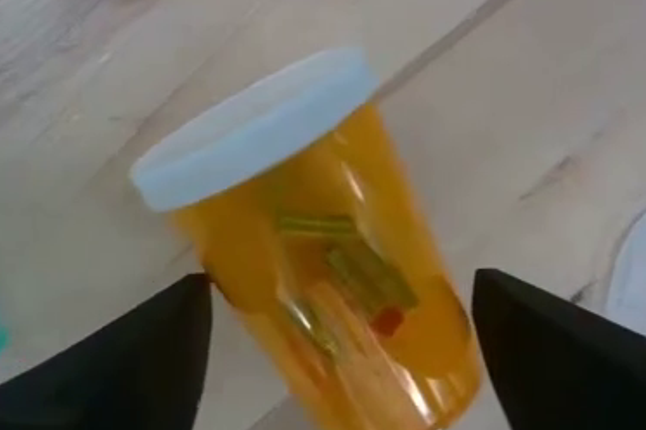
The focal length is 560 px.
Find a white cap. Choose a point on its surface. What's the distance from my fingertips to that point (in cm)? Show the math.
Where the fingertips would meet: pixel (340, 296), depth ≈ 11.0 cm
White cap: pixel (269, 122), depth ≈ 7.9 cm
Ahead = object depth − fingertip depth = 7.9 − 11.0 = -3.1 cm
Right of the fingertips ≈ -1.3 cm
Down from the fingertips ≈ -3.0 cm
Total distance = √(ahead² + right² + down²) = √((-3.1)² + (-1.3)² + (-3.0)²) = 4.5 cm
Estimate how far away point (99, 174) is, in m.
0.118
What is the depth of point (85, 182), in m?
0.118
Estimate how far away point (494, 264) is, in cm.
14.0
